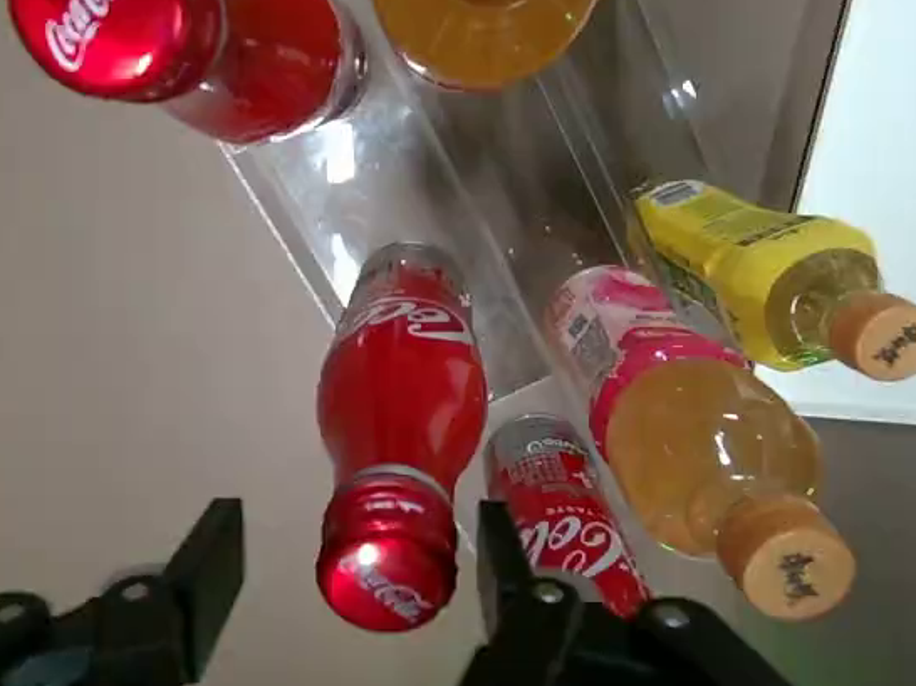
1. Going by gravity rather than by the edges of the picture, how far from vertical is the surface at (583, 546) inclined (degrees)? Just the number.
2
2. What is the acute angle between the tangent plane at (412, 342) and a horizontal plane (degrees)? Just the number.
73
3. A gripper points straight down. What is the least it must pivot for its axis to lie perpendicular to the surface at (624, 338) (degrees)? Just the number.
88
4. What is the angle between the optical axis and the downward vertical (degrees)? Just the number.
21
